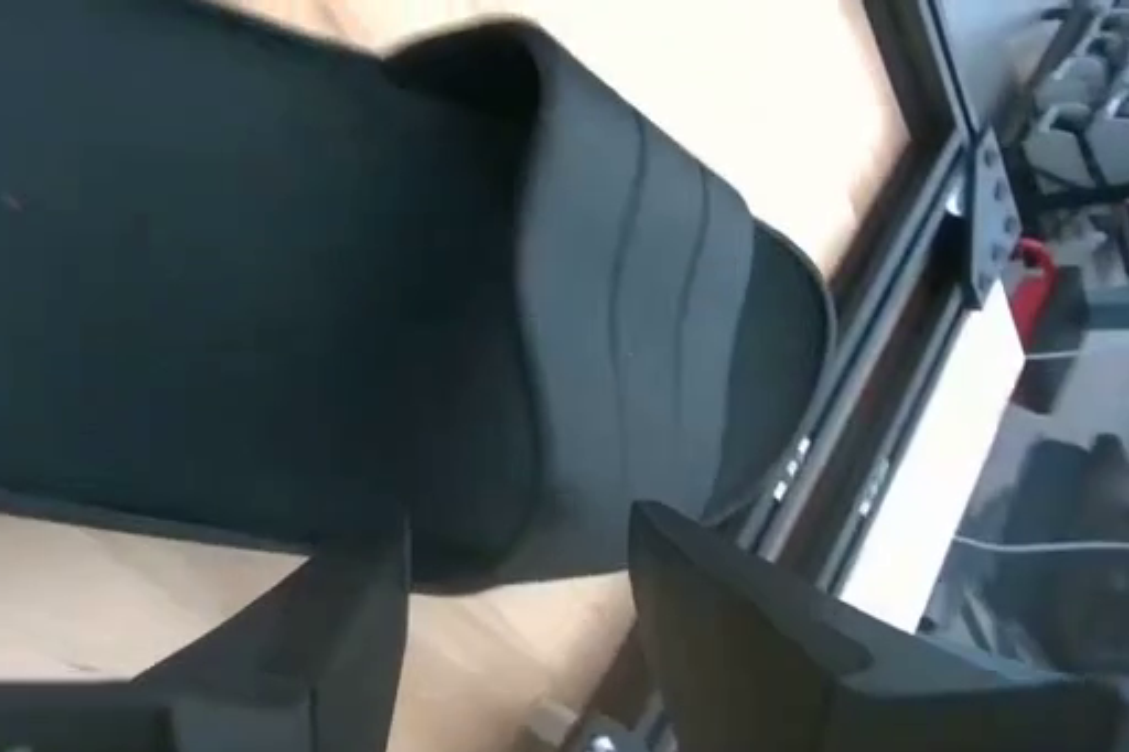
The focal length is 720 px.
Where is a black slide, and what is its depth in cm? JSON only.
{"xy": [219, 278], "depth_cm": 14.8}
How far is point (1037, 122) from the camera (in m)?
2.087
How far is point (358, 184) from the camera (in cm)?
16.2
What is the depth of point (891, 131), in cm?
31.1
